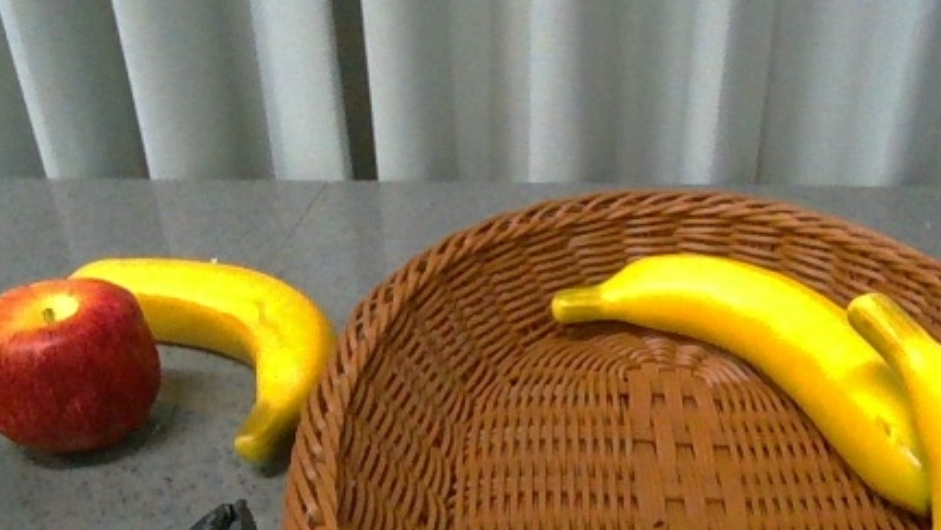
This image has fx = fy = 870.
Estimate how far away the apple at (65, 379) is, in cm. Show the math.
Physical size ~ 7.0 cm
Opposite edges: (55, 282), (74, 452)
Size in pixels = sqrt((74 - 55)**2 + (452 - 282)**2) = 171 px
Depth = focal length * physical size / size in pixels = 870 * 7.0 / 171 = 35.6 cm
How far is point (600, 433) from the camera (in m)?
0.353
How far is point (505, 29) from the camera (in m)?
0.614
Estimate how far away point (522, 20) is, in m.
0.604
